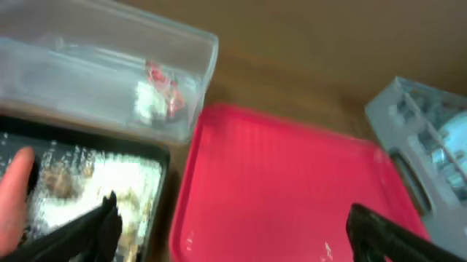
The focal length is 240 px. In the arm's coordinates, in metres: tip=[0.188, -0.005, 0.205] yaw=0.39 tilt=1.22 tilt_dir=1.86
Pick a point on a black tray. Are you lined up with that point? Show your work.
Black tray: pixel (31, 134)
Spot straight below the gripper: below the image
Gap right in the image ≈ -0.220 m
Gap up in the image ≈ 0.168 m
Image right, in the arm's axes = (cos(yaw), sin(yaw)) = (cos(0.39), sin(0.39)) = (0.925, 0.380)
Image up, in the arm's axes = (-sin(yaw), cos(yaw)) = (-0.380, 0.925)
Move = gap right * image right + gap up * image up = -0.220 * (0.925, 0.380) + 0.168 * (-0.380, 0.925) = (-0.267, 0.072) m
Target = tip + move = (0.188, -0.005) + (-0.267, 0.072) = (-0.079, 0.067) m
Distance to move = sqrt((-0.267)^2 + 0.072^2) = 0.277 m
Lined up (within 0.02 m)? 0.277 >= 0.02, so no
